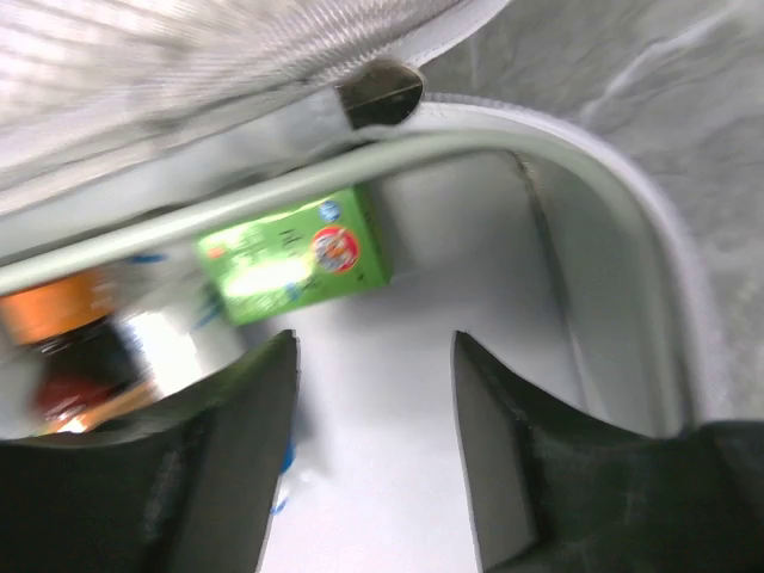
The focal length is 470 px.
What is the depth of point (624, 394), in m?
0.117
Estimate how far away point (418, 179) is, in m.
0.154
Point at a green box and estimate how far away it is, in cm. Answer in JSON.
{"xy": [314, 251], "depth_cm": 14.6}
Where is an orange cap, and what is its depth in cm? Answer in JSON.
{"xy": [45, 310], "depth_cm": 14.6}
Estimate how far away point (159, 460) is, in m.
0.062
